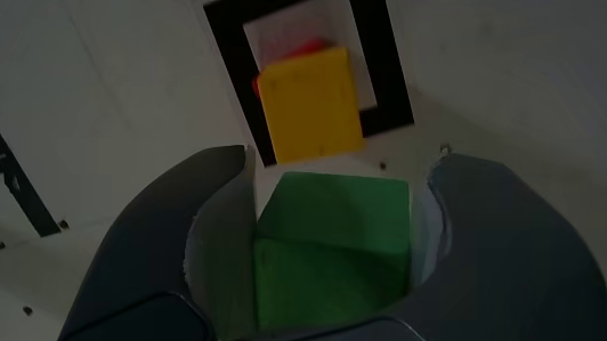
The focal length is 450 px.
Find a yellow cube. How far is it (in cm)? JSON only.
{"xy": [307, 90], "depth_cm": 22.7}
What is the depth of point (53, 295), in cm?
37.4
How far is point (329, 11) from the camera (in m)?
0.249
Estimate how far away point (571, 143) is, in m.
0.262
